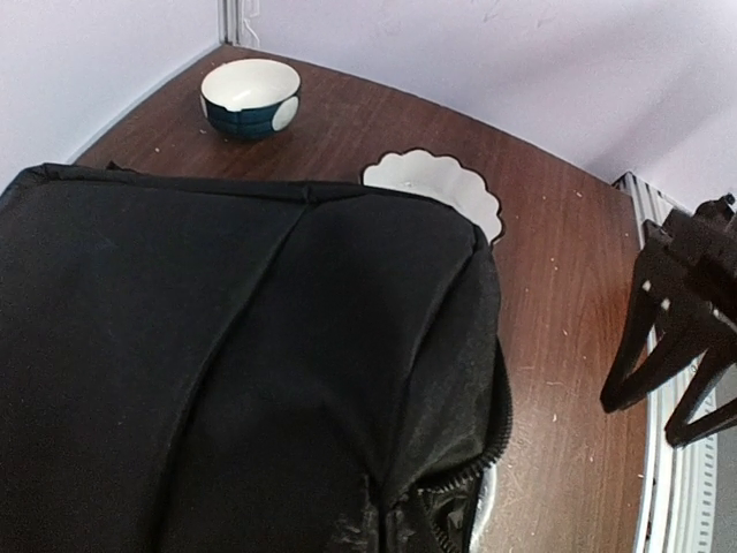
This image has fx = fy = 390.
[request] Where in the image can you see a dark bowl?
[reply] (250, 97)
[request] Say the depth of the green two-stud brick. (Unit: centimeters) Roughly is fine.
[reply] not visible
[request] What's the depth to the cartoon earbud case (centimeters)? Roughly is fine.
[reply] not visible
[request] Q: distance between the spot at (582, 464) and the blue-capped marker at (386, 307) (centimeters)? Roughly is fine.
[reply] can't see any blue-capped marker
